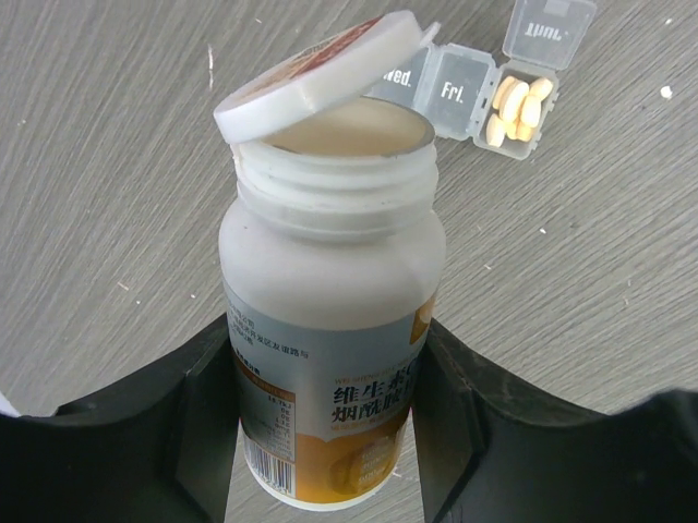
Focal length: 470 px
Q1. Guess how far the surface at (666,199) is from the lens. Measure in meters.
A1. Roughly 0.229 meters from the viewpoint.

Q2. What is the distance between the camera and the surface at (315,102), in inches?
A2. Somewhere near 2.9 inches.

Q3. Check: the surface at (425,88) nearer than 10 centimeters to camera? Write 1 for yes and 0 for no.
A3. 0

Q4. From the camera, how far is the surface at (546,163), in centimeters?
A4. I'd estimate 24.1 centimeters.

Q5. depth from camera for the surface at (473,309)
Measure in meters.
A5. 0.277 meters, roughly.

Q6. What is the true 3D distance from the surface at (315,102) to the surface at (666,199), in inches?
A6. About 8.7 inches apart.

